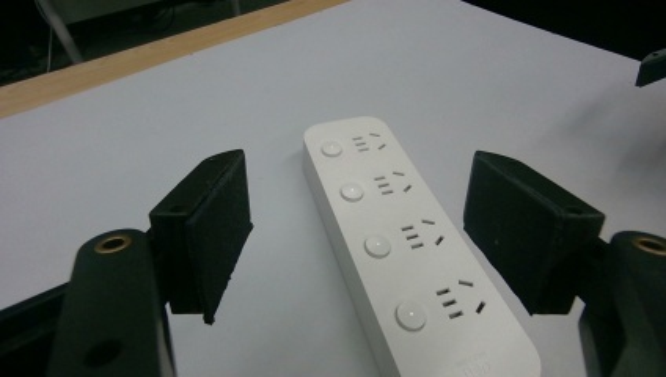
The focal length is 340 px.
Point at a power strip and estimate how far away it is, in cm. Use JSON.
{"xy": [442, 327], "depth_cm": 16.5}
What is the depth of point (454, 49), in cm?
42.3
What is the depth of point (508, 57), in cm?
41.2
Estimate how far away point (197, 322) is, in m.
0.194
